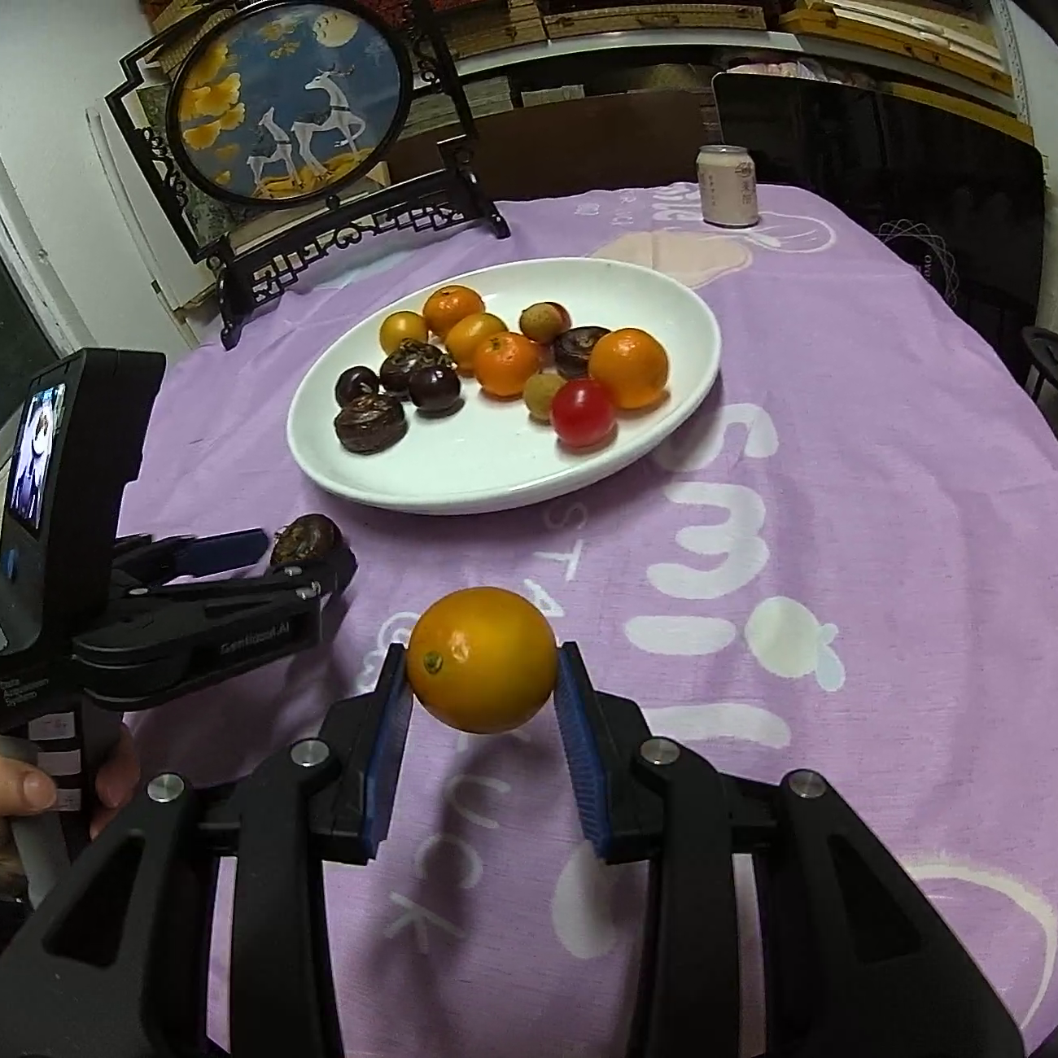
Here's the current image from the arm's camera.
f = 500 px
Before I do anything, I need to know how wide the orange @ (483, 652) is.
That'd be about 1.4 inches.
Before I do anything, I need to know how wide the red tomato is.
That'd be about 1.1 inches.
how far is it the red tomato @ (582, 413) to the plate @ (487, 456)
I get 2.2 inches.
